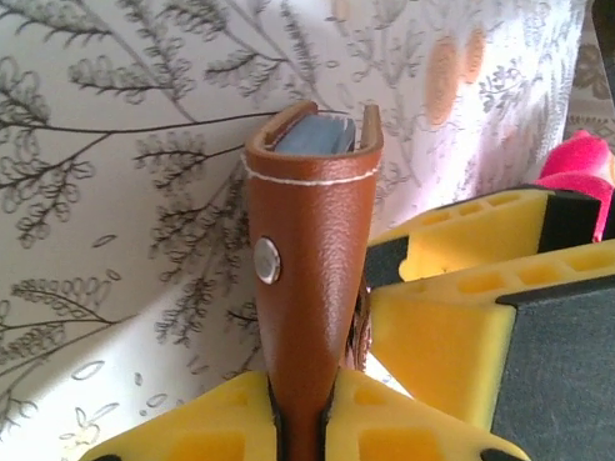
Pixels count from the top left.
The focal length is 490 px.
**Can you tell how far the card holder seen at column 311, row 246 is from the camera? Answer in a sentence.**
It's 6.6 centimeters away.

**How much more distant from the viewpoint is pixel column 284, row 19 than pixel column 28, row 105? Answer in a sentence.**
Pixel column 284, row 19 sits 4.6 centimeters further back.

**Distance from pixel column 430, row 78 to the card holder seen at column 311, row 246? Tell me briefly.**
16.3 centimeters

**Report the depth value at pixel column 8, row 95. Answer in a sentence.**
It's about 7.4 centimeters away.

